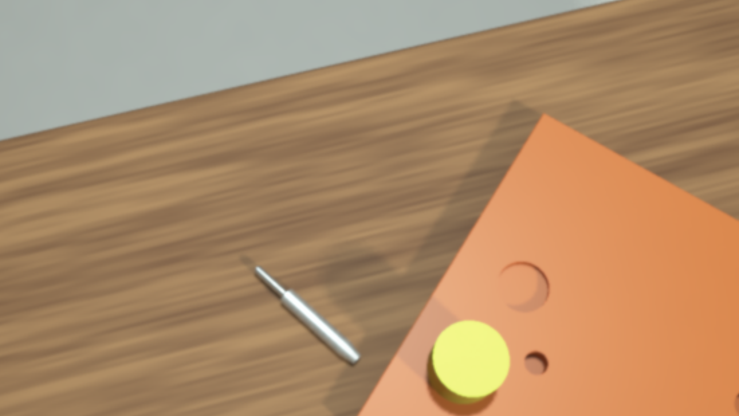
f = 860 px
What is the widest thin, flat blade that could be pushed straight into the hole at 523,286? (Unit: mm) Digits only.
23
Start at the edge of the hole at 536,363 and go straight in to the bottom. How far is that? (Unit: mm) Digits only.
8
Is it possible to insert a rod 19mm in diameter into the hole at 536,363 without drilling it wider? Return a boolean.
false
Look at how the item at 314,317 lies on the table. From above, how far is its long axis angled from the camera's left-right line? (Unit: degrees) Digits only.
42
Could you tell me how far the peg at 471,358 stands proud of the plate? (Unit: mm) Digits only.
24
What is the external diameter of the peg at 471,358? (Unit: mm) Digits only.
30
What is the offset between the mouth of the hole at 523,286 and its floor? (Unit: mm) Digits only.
3
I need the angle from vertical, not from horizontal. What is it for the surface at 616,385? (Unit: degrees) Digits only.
90
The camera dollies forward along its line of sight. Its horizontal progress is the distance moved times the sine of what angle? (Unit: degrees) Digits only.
20
